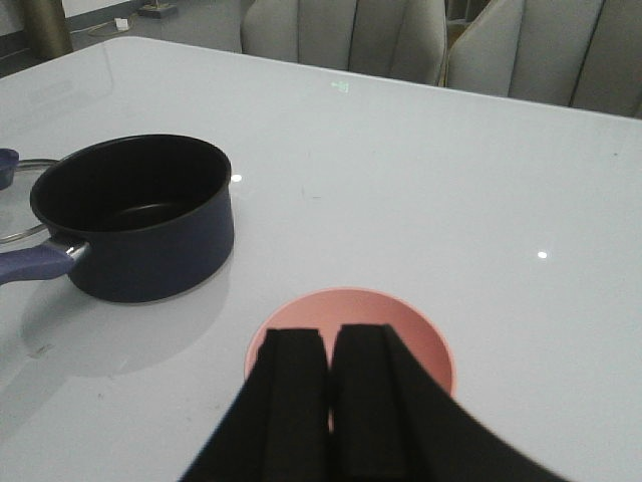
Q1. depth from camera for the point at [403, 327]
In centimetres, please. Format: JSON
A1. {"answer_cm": 36.4}

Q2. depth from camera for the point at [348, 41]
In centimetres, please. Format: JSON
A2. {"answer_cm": 118.9}

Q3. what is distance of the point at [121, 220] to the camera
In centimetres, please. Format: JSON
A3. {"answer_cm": 53.2}

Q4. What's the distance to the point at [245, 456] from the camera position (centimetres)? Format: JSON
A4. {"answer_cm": 7.6}

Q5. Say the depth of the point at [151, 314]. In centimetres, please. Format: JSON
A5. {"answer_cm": 42.6}

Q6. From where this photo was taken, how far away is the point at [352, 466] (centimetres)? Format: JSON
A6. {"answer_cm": 7.7}

